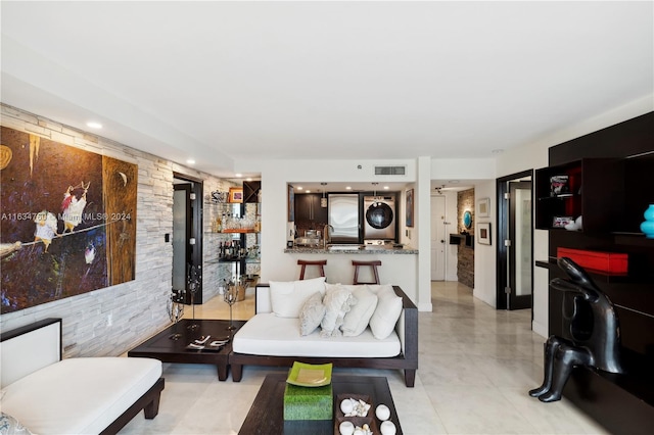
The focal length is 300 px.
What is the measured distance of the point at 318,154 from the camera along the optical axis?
4.94m

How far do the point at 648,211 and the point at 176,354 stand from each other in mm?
3918

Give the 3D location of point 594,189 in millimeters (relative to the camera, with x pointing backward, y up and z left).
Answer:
(-2586, 240, -2278)

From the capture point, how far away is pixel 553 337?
8.13ft

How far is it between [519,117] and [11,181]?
447cm

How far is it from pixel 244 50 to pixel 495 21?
56.9 inches

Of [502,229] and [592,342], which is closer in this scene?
[592,342]

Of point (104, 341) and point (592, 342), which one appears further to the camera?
point (104, 341)

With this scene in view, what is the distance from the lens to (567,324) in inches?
117

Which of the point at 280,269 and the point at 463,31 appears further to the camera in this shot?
the point at 280,269

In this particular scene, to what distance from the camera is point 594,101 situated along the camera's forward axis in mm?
2723

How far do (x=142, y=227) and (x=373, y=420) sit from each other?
3.47 m

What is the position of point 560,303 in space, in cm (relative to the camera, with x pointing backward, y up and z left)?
(-321, -91, -247)

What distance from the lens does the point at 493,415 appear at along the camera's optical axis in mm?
2318

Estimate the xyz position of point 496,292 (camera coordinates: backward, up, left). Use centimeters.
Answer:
(-511, -127, -285)

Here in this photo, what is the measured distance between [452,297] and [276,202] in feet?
12.6

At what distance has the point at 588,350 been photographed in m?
2.29

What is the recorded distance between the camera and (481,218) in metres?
5.68

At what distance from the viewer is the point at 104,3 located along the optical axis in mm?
1497

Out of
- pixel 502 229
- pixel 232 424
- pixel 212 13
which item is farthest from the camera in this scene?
pixel 502 229

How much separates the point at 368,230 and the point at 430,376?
484 cm

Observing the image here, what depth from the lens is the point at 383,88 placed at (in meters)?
2.43

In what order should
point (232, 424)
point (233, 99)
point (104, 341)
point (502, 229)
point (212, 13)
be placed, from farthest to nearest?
point (502, 229), point (104, 341), point (233, 99), point (232, 424), point (212, 13)
